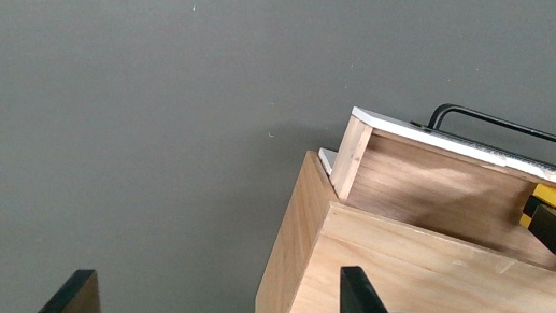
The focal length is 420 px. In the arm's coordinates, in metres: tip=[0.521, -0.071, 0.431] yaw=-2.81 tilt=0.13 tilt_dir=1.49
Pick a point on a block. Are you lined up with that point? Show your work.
Block: at (547, 201)
Spot straight below the gripper: (255, 119)
Offset right in the picture ≈ 0.297 m
Offset up in the picture ≈ -0.058 m
Picture right, in the arm's axes = (cos(yaw), sin(yaw)) = (cos(-2.81), sin(-2.81)) = (-0.946, -0.326)
Picture up, in the arm's axes = (-sin(yaw), cos(yaw)) = (0.326, -0.946)
Move = offset right × picture right + offset up × picture up = 0.297 × (-0.946, -0.326) + (-0.058) × (0.326, -0.946) = (-0.300, -0.042) m
Target = tip + move = (0.521, -0.071) + (-0.300, -0.042) = (0.221, -0.113) m
Distance to move = √((-0.300)² + (-0.042)²) = 0.303 m
Lined up (within 0.02 m)? 0.303 ≥ 0.02, so no
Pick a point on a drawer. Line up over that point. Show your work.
Drawer: at (438, 181)
Spot straight below the gripper: (255, 119)
Offset right in the picture ≈ 0.207 m
Offset up in the picture ≈ -0.051 m
Picture right, in the arm's axes = (cos(yaw), sin(yaw)) = (cos(-2.81), sin(-2.81)) = (-0.946, -0.326)
Picture up, in the arm's axes = (-sin(yaw), cos(yaw)) = (0.326, -0.946)
Move = offset right × picture right + offset up × picture up = 0.207 × (-0.946, -0.326) + (-0.051) × (0.326, -0.946) = (-0.212, -0.019) m
Target = tip + move = (0.521, -0.071) + (-0.212, -0.019) = (0.309, -0.090) m
Distance to move = √((-0.212)² + (-0.019)²) = 0.213 m
Lined up already (within 0.02 m)? 0.213 ≥ 0.02, so no
